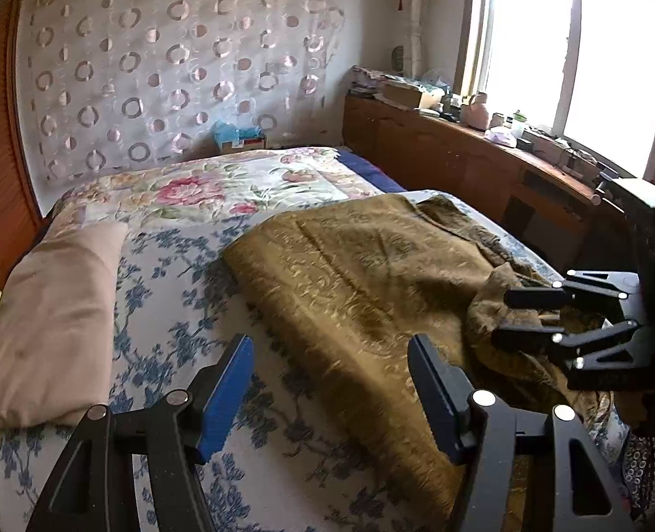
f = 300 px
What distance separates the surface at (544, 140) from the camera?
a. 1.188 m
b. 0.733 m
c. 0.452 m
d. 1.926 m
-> a. 1.188 m
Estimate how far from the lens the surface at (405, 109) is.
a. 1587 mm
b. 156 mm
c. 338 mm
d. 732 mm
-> a. 1587 mm
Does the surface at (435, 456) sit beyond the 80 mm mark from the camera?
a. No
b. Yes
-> b. Yes
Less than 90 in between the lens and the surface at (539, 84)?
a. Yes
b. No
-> a. Yes
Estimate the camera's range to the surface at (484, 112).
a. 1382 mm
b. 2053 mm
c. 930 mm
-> a. 1382 mm
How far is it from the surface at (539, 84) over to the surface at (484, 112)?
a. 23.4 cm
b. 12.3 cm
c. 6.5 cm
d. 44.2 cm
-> d. 44.2 cm
